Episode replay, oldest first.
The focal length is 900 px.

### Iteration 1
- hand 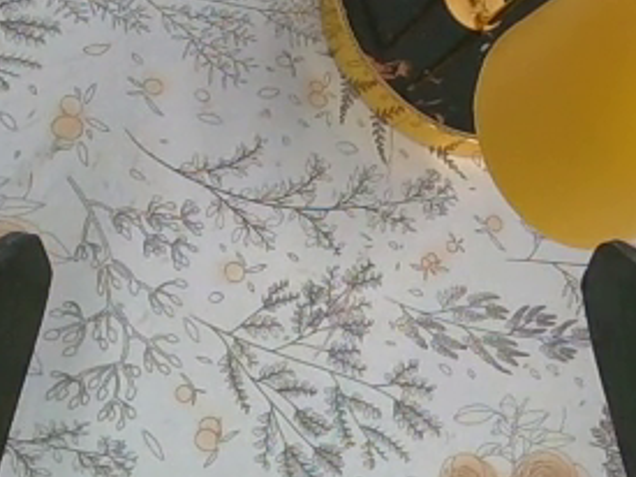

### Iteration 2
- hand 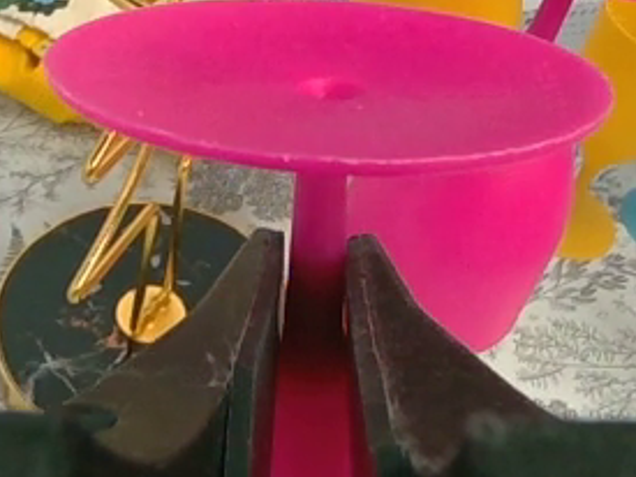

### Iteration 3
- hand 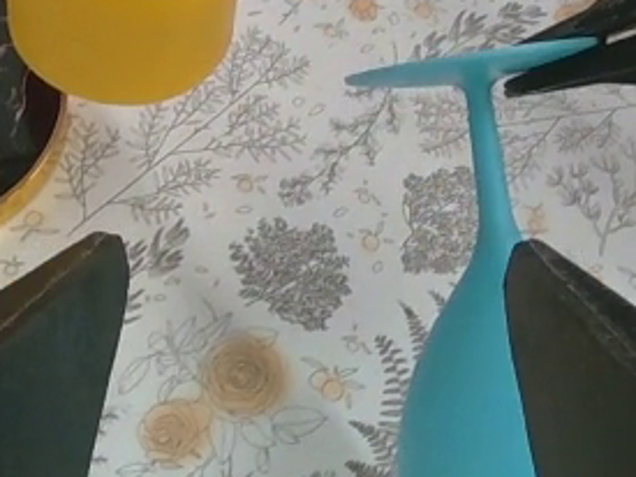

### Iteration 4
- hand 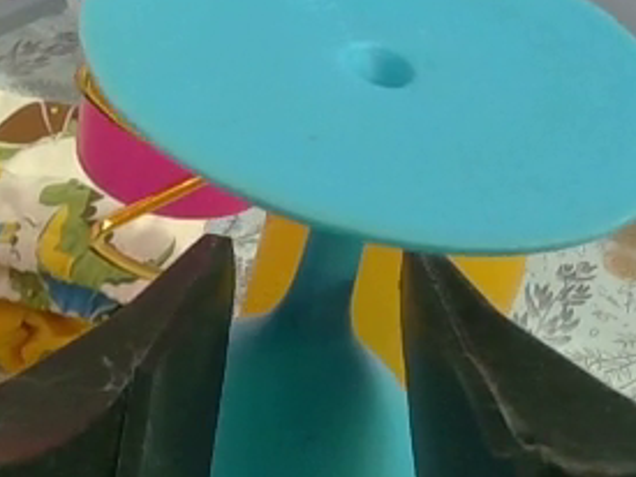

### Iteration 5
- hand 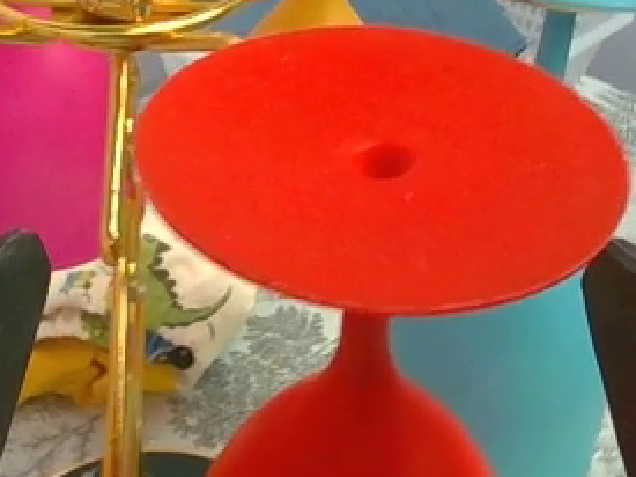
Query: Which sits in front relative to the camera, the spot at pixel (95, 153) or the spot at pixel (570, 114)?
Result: the spot at pixel (570, 114)
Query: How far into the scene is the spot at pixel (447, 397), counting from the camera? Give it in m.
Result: Depth: 0.259 m.
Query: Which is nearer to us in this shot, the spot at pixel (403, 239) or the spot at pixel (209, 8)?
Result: The spot at pixel (403, 239) is closest.
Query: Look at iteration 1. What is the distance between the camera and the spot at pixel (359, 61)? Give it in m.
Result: Estimated at 0.416 m.
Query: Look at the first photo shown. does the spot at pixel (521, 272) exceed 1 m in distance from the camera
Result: no
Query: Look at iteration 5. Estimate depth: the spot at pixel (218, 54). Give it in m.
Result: Roughly 0.153 m.
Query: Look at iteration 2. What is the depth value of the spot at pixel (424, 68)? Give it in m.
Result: Roughly 0.128 m.
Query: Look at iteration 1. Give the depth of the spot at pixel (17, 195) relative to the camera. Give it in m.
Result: Close to 0.364 m.
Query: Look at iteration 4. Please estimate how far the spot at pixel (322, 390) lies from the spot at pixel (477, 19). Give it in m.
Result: My estimate is 0.061 m.
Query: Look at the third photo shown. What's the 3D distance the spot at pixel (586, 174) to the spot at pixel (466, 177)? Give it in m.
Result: I get 0.076 m.
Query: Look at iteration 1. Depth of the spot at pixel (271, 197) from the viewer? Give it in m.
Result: Estimated at 0.403 m.
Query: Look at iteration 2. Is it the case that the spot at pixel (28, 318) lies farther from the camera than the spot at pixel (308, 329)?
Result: yes
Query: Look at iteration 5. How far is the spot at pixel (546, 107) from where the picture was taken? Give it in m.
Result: It's roughly 0.142 m from the lens.
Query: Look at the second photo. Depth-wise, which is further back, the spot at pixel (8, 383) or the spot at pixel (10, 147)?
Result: Farther: the spot at pixel (10, 147)
